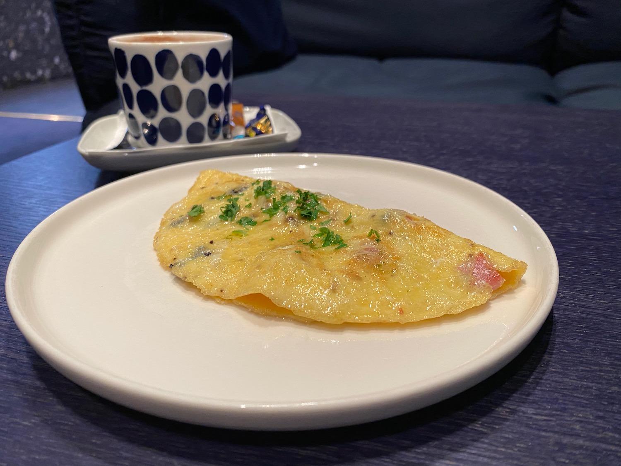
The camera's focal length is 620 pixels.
How far does the folded omelette lie from the point of view of this shot? Use centimeters. Return JSON. -> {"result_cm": 30.9}
What is the distance between the camera and the coffee cup? Use centimeters. Return JSON. -> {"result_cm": 43.2}
I'd like the distance from the camera to the surface at [16, 378]. Use centimeters. Return JSON. -> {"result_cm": 25.8}
I need the actual distance from the white ceramic plate seen at [244, 351] to the coffee cup seen at [174, 85], not the on-screen one. Use centimeters. Return JSON. -> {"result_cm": 23.8}
Is the white ceramic plate seen at [244, 351] nearer the camera than the surface at [454, 259] is? Return JSON. -> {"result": true}
How far does the camera sit from the surface at [576, 285]? Use centimeters. Return JSON. -> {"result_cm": 31.3}
